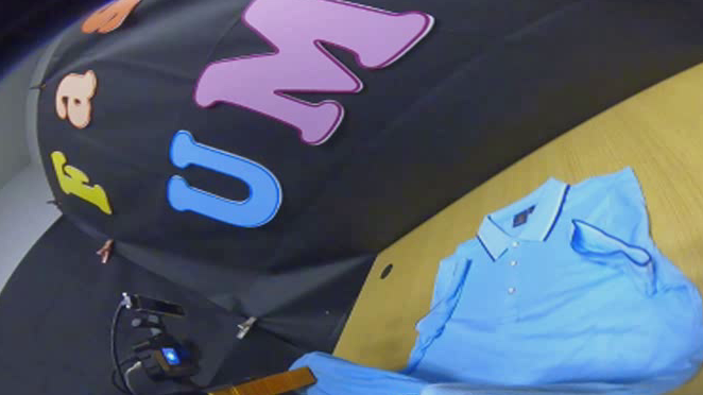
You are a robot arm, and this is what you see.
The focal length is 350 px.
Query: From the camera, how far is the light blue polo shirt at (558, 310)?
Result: 0.274 m
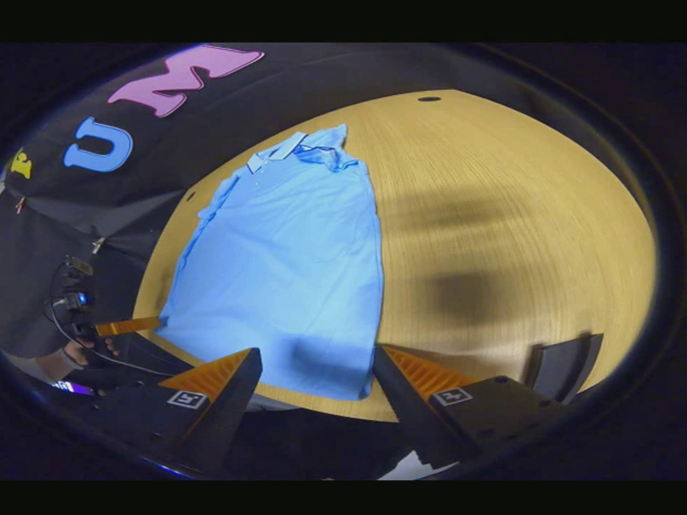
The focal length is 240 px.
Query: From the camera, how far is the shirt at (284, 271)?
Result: 0.252 m
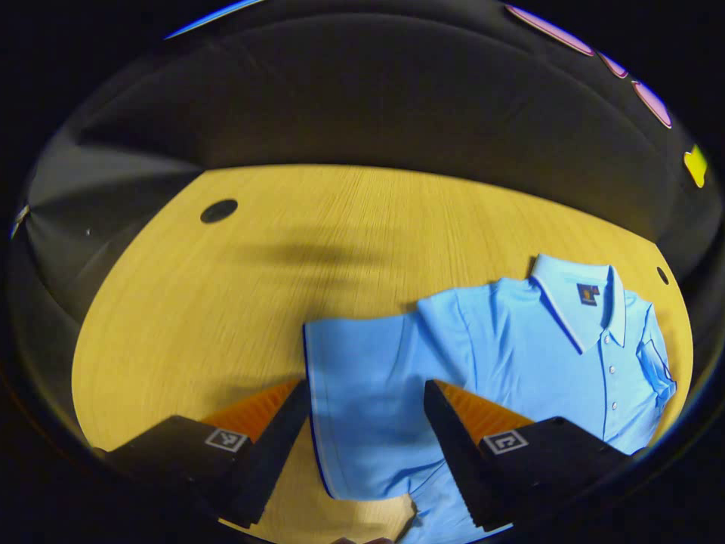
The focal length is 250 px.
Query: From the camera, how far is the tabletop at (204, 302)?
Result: 0.175 m
